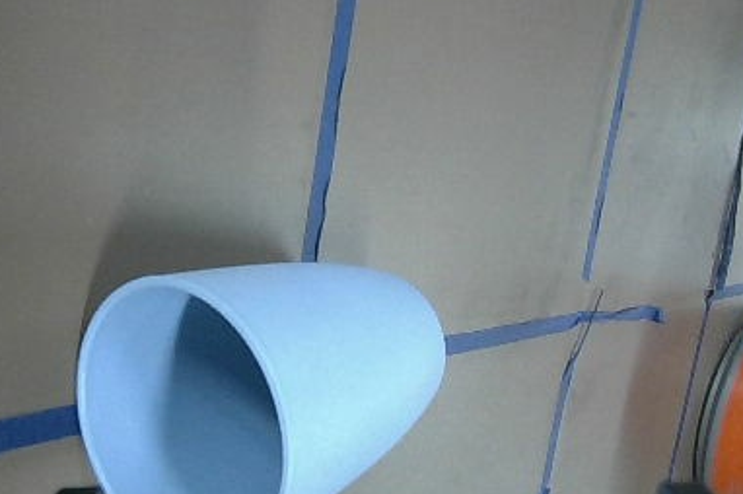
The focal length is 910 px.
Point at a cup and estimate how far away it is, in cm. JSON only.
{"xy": [244, 391], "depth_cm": 30.5}
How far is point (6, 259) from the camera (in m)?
0.24
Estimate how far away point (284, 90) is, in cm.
30.4
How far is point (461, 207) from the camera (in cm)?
40.3
